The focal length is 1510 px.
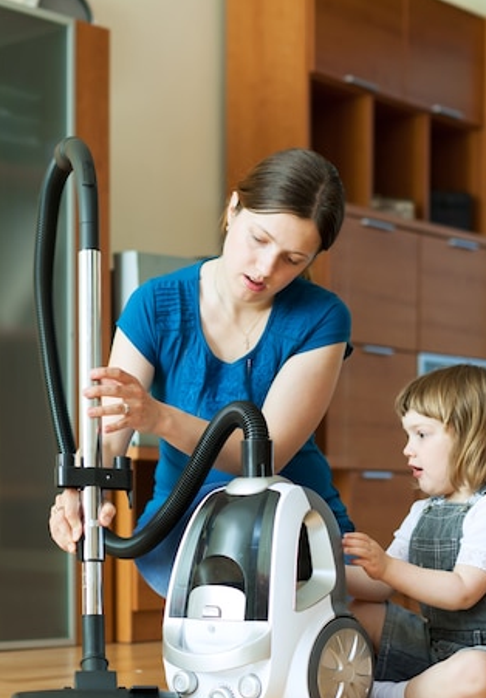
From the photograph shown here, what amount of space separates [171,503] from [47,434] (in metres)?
1.67

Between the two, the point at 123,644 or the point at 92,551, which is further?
the point at 123,644

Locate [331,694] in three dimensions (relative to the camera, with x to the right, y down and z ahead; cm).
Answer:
(13, 50, 217)

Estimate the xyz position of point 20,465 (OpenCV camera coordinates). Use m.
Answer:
(-0.56, 0.29, 3.80)

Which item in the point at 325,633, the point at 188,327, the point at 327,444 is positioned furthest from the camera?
the point at 327,444

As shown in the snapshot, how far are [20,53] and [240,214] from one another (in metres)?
1.66

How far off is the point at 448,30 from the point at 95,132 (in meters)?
2.00

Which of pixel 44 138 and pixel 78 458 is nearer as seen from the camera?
pixel 78 458

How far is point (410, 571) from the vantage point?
2.31 metres

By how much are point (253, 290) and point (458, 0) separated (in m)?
3.94

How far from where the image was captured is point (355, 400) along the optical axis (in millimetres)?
4943

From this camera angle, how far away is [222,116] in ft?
17.0

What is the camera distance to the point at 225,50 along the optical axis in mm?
5176

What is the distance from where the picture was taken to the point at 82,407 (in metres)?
2.16

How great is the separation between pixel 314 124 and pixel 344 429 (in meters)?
1.17

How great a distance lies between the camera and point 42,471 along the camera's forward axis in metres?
3.86

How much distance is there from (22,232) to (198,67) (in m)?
1.44

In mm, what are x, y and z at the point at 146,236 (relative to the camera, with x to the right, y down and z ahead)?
(-310, -362, 4824)

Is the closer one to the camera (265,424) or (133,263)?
(265,424)

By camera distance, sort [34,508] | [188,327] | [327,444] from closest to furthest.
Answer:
[188,327], [34,508], [327,444]

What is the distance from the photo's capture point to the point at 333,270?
4862mm

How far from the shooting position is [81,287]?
2228 millimetres

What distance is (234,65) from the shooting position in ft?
16.8
